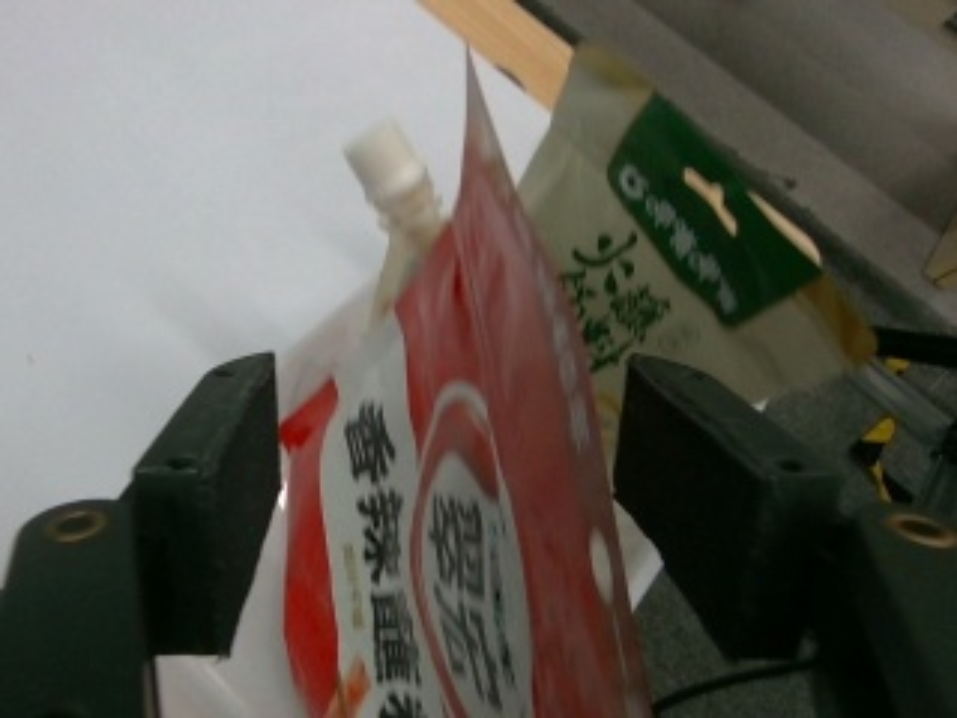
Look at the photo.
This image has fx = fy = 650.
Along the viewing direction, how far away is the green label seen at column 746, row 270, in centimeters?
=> 20 cm or so.
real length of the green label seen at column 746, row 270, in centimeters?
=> About 7 cm, I think.
